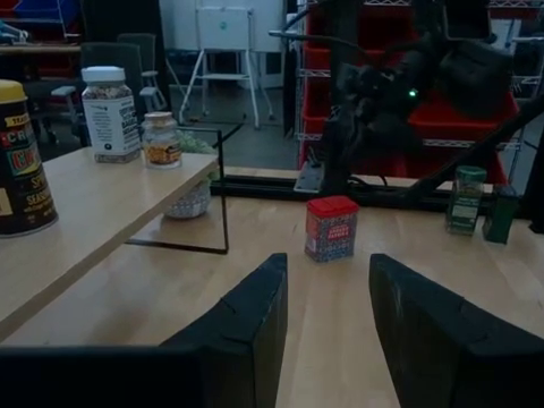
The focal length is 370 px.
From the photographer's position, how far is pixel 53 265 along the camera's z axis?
0.250 m

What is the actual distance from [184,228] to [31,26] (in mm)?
4588

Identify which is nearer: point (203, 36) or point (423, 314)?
point (423, 314)

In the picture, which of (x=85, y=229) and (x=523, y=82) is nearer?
(x=85, y=229)

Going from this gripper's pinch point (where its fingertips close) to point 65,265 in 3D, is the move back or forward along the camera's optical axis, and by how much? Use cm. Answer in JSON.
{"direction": "forward", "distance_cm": 14.1}

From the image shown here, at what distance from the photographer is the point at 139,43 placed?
11.140 ft

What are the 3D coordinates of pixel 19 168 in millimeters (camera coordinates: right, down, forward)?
(-181, -26, 275)

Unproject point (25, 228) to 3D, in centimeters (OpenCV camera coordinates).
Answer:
(-18.5, 1.8, 28.7)

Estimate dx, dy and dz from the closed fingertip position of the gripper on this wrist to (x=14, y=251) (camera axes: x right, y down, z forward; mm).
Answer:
(-198, 13, 159)

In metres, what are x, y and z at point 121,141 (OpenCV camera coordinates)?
(-0.176, -0.074, 0.443)

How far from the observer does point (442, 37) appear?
0.402 meters

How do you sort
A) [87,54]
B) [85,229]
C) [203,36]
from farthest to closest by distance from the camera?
[203,36], [87,54], [85,229]

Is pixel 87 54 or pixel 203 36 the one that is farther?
pixel 203 36

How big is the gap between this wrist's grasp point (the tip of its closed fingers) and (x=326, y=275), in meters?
0.389

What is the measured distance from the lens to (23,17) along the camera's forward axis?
13.256 feet

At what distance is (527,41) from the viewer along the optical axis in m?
2.120

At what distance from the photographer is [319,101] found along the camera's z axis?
1.993 m

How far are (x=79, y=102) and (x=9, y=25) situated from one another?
1745 mm

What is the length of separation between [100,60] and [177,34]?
2.034 m

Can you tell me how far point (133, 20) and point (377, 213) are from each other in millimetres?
3945

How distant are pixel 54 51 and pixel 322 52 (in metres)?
2.801

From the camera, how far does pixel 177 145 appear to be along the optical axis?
0.433m

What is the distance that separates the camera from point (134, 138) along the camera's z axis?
45.8 centimetres

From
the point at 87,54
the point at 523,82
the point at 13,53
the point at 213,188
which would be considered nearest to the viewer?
the point at 213,188

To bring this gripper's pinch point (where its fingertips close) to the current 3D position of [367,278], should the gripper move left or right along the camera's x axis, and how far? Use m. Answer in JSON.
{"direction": "right", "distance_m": 0.110}

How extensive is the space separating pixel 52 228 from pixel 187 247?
0.881 ft

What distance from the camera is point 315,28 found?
186.4cm
